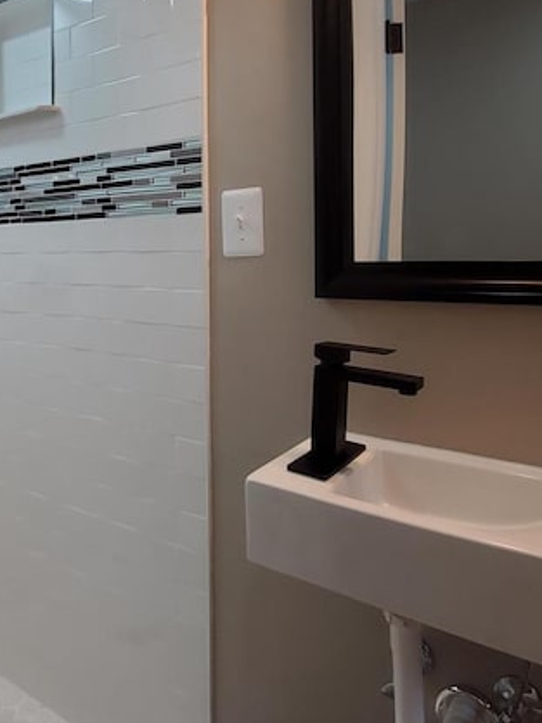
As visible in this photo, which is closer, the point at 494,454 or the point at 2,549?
the point at 494,454

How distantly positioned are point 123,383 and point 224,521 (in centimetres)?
39

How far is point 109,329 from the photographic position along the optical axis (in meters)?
1.34

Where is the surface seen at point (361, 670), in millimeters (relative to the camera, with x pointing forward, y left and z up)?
(1167, -153, -549)

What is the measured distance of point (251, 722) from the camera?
1319 mm

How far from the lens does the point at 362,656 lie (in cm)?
116

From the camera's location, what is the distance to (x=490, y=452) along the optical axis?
0.99 metres

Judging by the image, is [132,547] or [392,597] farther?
[132,547]

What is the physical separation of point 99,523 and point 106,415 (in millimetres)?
274

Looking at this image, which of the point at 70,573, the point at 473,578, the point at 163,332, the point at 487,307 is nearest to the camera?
the point at 473,578

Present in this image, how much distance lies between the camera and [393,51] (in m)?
0.92

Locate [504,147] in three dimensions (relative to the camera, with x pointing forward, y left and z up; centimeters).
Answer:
(89, -36, 35)

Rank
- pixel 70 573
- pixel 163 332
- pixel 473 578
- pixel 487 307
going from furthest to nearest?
pixel 70 573, pixel 163 332, pixel 487 307, pixel 473 578

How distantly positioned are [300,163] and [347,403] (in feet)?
1.50

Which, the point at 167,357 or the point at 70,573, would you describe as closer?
the point at 167,357

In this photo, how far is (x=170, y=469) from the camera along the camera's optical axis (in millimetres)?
1314

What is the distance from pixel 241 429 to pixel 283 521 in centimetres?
34

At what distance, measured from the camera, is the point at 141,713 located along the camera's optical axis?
1482 mm

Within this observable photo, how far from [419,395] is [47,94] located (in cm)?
117

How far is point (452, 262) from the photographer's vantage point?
937 millimetres

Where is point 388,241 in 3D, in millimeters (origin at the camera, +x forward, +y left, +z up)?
(980, -199, 219)

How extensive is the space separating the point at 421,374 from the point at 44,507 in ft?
3.59

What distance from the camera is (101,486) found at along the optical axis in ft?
4.68
